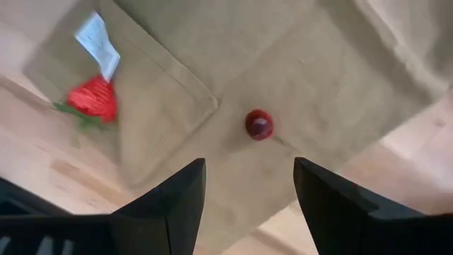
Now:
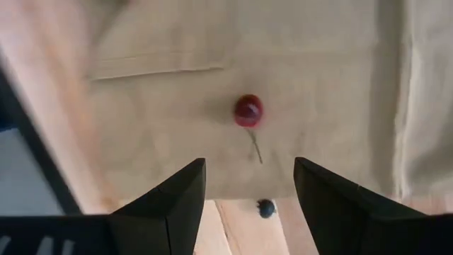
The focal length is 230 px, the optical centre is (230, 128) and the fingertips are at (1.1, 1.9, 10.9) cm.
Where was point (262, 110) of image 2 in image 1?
[269, 116]
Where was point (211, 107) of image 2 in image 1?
[229, 140]
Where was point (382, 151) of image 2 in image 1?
[392, 70]
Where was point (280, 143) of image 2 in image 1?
[304, 128]
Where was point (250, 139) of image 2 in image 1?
[279, 142]
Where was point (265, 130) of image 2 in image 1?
[284, 128]
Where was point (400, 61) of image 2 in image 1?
out of view
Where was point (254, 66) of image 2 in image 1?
[240, 86]
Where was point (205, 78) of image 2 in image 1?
[210, 125]
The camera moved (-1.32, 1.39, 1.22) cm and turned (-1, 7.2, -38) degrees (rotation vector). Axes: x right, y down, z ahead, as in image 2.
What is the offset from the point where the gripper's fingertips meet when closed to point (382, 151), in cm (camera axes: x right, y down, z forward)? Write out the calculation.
Same point in image 1: (392, 70)
Lens distortion: small
With the camera's turn undone = (392, 70) rotated by (1, -7.2, 38) degrees = (356, 165)
Shift in x = 356 - 382 = -26 px
Pixels from centre = 356 - 230 = 126 px
Depth = (focal length · move right - pixels from centre · move ahead) / shift = (230 · (-1.32) - 126 · 1.22) / (-26) = (-303.6 - 153.72) / (-26) = -457.32 / (-26) = 17.6 cm
Right of the camera = (x - centre x) · depth / focal length = (382 - 230) · 17.6 / 230 = 11.6 cm
Down from the camera = (y - centre y) · depth / focal length = (151 - 128) · 17.6 / 230 = 1.8 cm
Offset = (right, down, depth) - fingertips = (11.6, 1.8, 17.6) - (1.1, 1.9, 10.9) = (10.5, -0.1, 6.7) cm
Would closing now pinch that exact spot? no
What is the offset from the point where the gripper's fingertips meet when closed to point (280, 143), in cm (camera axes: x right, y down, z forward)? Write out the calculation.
Same point in image 1: (304, 128)
Lens distortion: small
With the camera's turn undone = (304, 128) rotated by (1, -7.2, 38) degrees = (261, 159)
Shift in x = 261 - 280 = -19 px
Pixels from centre = 261 - 230 = 31 px
Depth = (focal length · move right - pixels from centre · move ahead) / shift = (230 · (-1.32) - 31 · 1.22) / (-19) = (-303.6 - 37.82) / (-19) = -341.42 / (-19) = 18.0 cm
Right of the camera = (x - centre x) · depth / focal length = (280 - 230) · 18.0 / 230 = 3.9 cm
Down from the camera = (y - centre y) · depth / focal length = (143 - 128) · 18.0 / 230 = 1.2 cm
Offset = (right, down, depth) - fingertips = (3.9, 1.2, 18.0) - (1.1, 1.9, 10.9) = (2.8, -0.7, 7.1) cm
Would closing now pinch that exact spot? no
